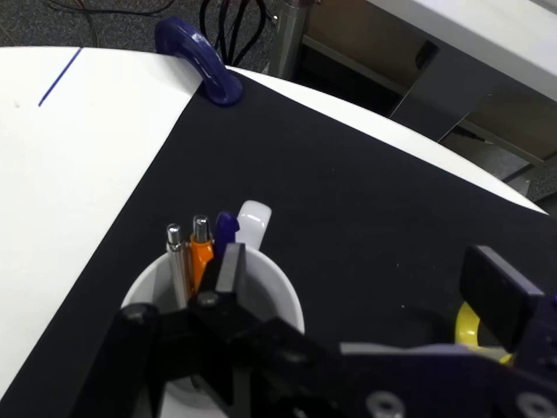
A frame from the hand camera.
**depth check: the silver pen at [176, 247] beyond pixel [260, 144]?**
Nope.

**Need the closer of the blue pen at [225, 229] and pixel [335, 58] to the camera.**
The blue pen at [225, 229].

**Pixel [213, 299] is how far from the camera? Give it in inches.**
About 4.4in.

**depth from camera for pixel [2, 87]
Give it in inches.**
About 12.5in.

